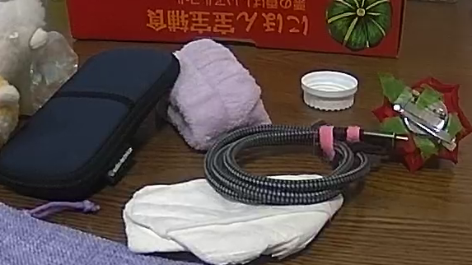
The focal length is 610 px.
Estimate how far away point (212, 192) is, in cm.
32.0
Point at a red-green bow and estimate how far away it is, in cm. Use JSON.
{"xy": [423, 113], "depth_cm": 34.2}
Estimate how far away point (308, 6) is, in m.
0.518
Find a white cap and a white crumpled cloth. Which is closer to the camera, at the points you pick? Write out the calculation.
White cap: pixel (330, 90), depth ≈ 41.9 cm
White crumpled cloth: pixel (230, 220), depth ≈ 29.2 cm
Comparison: 29.2 < 41.9
Answer: white crumpled cloth
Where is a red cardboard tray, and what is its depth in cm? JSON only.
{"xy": [238, 14], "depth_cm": 54.1}
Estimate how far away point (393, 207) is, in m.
0.312
